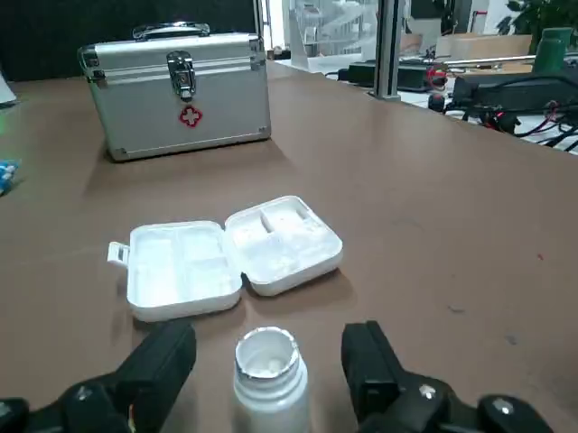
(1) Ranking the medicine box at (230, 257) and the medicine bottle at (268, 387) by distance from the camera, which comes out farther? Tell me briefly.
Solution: The medicine box sits farther back.
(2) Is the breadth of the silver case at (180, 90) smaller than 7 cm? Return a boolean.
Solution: false
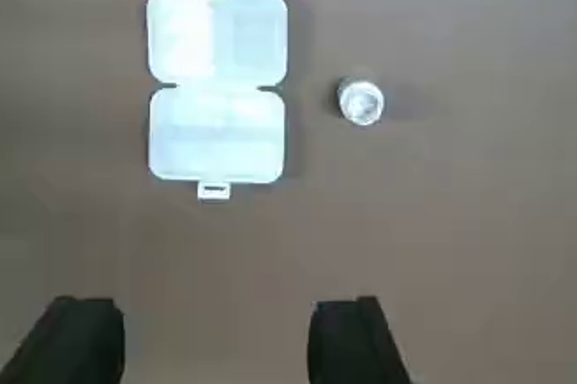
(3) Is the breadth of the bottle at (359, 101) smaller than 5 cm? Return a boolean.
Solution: true
